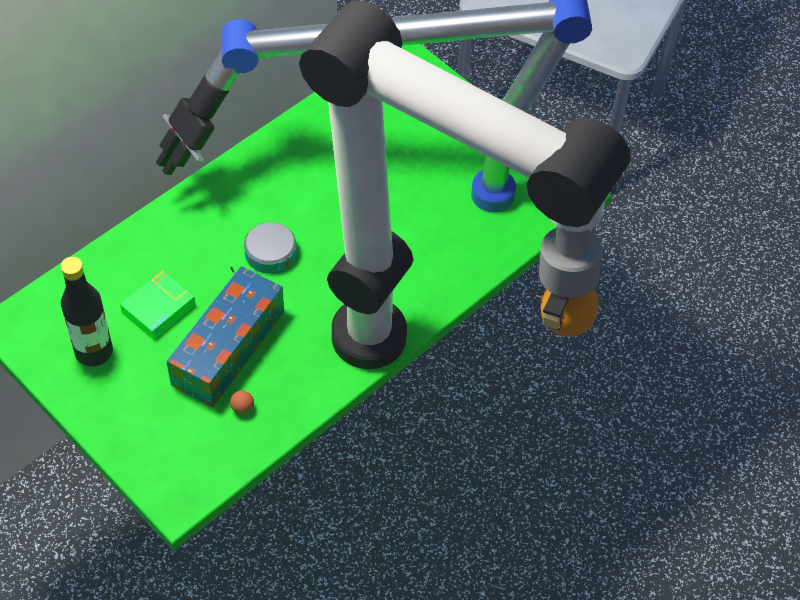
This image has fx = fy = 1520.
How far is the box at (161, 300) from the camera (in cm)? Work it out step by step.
Actual size ≈ 9.5 cm
Edges: (134, 323), (180, 286)
Size in pixels = √((180 − 134)² + (323 − 286)²) = 59 px
Depth = focal length × actual size ÷ size in pixels = 1520 × 9.5 ÷ 59 = 244.7 cm
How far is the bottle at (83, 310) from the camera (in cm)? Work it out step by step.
Actual size ≈ 5.7 cm
Edges: (64, 316), (102, 306)
Size in pixels = √((102 − 64)² + (316 − 306)²) = 39 px
Depth = focal length × actual size ÷ size in pixels = 1520 × 5.7 ÷ 39 = 222.2 cm
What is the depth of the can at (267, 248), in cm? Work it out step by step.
Actual size ≈ 8.4 cm
Edges: (244, 248), (296, 248)
Size in pixels = 296 − 244 = 52 px
Depth = focal length × actual size ÷ size in pixels = 1520 × 8.4 ÷ 52 = 245.5 cm
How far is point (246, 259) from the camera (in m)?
2.475
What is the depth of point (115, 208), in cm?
284.1
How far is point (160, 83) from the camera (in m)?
2.694
